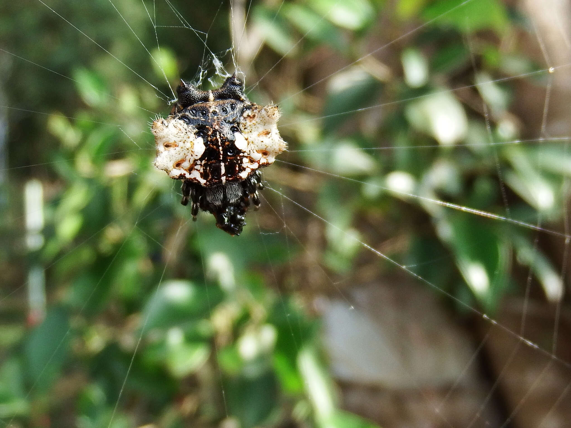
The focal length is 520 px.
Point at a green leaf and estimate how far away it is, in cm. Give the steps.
Pixel: (478, 256)
Opposite edges: (456, 213), (500, 299)
Span in pixels = √((500 - 456)² + (299 - 213)²) = 97 px
True span ≈ 3.5 cm
Distance from the camera = focal length × true span / span in pixels = 520 × 3.5 / 97 = 18.8 cm
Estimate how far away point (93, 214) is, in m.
0.20
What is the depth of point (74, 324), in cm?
20.5
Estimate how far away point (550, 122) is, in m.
0.24
